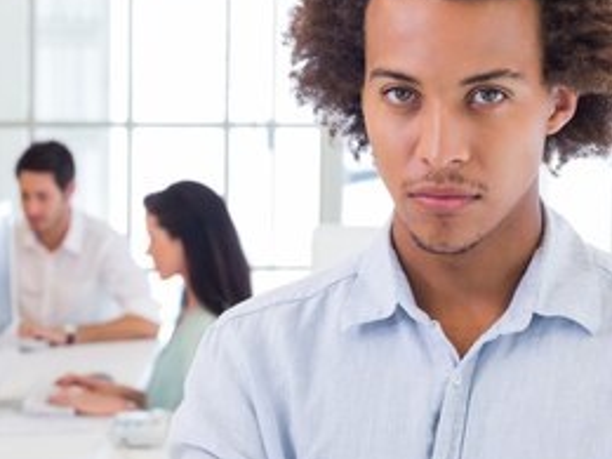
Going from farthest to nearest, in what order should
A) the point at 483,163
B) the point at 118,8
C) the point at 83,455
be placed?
the point at 118,8, the point at 83,455, the point at 483,163

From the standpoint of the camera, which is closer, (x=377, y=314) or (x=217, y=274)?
(x=377, y=314)

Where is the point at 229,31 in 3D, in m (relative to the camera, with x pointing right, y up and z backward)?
(-0.22, 0.56, -6.26)

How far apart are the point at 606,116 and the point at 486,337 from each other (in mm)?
214

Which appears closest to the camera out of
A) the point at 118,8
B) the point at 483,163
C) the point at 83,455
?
the point at 483,163

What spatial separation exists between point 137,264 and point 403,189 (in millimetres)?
4372

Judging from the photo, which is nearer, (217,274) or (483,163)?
(483,163)

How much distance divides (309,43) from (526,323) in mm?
277

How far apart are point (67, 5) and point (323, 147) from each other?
0.83 meters

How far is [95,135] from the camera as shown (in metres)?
6.28

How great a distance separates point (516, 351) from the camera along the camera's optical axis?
1587 mm

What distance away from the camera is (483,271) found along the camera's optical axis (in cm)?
161

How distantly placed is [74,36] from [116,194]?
1.52 feet

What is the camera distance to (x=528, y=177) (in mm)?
1585

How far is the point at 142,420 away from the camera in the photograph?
4.15 meters

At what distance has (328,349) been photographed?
1.61 meters

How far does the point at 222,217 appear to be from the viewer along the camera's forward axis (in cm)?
464

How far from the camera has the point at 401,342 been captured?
160 centimetres

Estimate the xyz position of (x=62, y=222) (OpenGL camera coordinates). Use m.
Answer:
(-0.63, 0.02, -5.72)

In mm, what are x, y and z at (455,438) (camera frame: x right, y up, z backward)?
(107, -151, -1562)

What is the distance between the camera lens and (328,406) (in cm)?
159

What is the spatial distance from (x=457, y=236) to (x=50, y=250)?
426 centimetres
